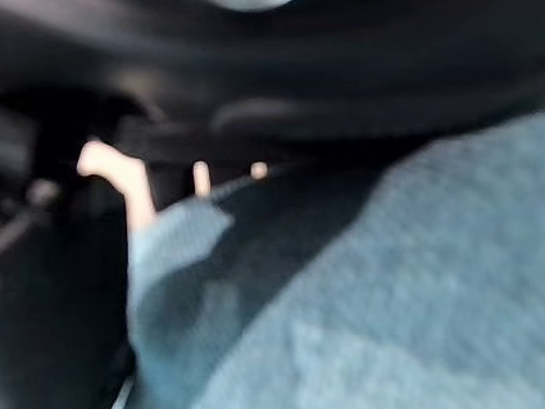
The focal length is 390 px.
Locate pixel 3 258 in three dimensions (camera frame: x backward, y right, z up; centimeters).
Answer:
(-5.7, -3.9, -0.8)

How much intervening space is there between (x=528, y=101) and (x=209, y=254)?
68mm

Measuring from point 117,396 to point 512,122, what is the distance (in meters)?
0.096

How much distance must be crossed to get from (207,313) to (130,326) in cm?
1.8

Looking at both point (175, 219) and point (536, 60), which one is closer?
point (536, 60)

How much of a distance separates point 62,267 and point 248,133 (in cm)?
3.8

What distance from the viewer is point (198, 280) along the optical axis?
0.272 feet

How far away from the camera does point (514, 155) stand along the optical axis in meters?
0.067

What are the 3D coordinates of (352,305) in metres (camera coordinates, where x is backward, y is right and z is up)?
(-0.067, 0.014, -0.018)

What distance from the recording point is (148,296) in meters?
0.089

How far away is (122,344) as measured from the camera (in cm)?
8.0

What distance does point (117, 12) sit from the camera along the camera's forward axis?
4.9 centimetres

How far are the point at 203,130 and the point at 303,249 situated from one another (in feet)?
0.094

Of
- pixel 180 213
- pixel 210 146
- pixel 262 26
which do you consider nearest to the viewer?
pixel 262 26

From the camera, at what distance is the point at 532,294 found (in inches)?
2.30

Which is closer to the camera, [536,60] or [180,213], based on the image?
[536,60]

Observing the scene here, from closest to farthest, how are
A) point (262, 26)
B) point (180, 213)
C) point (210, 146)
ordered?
1. point (262, 26)
2. point (210, 146)
3. point (180, 213)

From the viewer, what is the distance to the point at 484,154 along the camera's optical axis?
6.9 centimetres

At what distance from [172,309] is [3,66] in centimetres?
5.2

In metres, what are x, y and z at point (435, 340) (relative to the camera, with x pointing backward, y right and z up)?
(-0.060, 0.026, -0.022)

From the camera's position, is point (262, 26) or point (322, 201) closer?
point (262, 26)

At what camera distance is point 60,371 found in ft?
0.226

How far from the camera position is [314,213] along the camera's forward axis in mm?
77
